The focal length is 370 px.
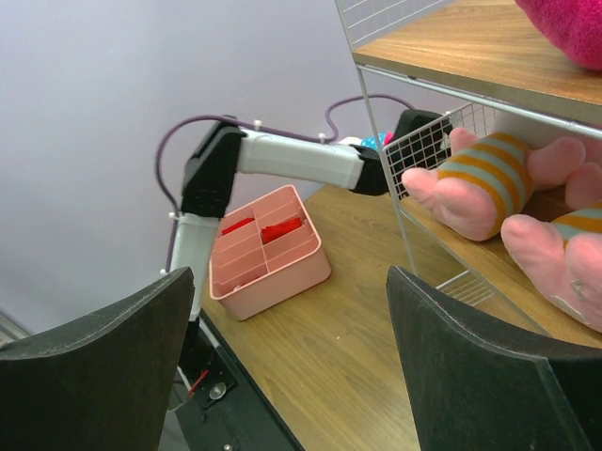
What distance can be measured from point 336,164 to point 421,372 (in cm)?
43.8

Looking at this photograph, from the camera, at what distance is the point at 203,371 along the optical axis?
0.66m

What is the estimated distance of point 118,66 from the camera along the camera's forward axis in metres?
0.72

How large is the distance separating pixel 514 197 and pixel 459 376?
0.25m

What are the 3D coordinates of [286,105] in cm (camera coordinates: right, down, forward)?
(-4.4, -31.4, 94.9)

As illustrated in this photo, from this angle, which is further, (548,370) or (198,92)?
(198,92)

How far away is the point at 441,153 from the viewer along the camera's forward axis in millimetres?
553

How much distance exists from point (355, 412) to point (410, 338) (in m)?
0.45

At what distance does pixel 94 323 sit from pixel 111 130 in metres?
0.77

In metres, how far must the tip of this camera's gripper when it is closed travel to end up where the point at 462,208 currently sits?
0.19

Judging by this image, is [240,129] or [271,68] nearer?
[240,129]

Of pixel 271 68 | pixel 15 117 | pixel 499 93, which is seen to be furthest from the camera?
pixel 271 68

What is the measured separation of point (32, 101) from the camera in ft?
2.18

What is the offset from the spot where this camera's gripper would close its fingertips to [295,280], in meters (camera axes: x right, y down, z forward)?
(-0.009, 0.081, 0.558)

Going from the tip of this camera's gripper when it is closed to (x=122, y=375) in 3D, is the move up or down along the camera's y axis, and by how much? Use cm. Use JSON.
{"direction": "down", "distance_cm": 1.7}

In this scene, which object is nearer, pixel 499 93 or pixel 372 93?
pixel 499 93

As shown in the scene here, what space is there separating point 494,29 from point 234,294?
578 millimetres

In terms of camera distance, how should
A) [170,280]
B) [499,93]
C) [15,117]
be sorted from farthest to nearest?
[15,117] → [499,93] → [170,280]

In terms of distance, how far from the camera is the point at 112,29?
0.70 m

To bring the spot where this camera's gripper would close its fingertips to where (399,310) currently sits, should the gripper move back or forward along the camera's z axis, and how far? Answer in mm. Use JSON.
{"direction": "back", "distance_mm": 19}

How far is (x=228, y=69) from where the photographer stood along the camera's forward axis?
84.1 cm

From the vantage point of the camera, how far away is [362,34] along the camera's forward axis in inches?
12.66

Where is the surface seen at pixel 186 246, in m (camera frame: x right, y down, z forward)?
(-0.170, 0.028, 0.538)

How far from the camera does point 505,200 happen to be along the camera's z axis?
0.921ft

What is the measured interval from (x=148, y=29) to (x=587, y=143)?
77.4cm

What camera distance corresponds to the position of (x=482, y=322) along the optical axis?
88 mm

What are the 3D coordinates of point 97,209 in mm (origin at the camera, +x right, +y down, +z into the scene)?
(-437, -37, 777)
